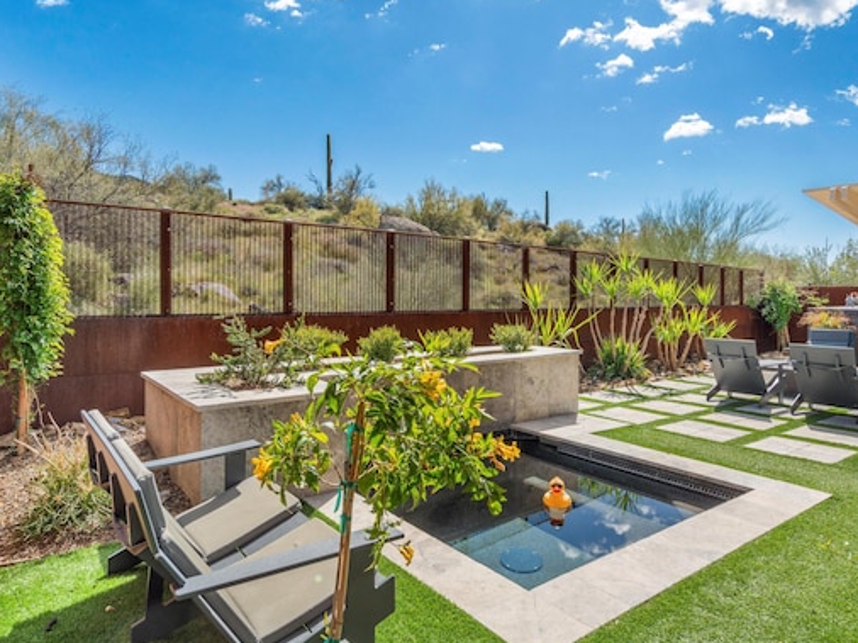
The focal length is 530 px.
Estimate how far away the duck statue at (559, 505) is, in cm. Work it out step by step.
Edge pixels: (549, 481), (564, 523)
Physical span ~ 31.5 cm
Apparent span = sqrt((564 - 549)**2 + (523 - 481)**2) = 45 px
Distance = focal length * physical span / apparent span = 530 * 31.5 / 45 = 371.0 cm
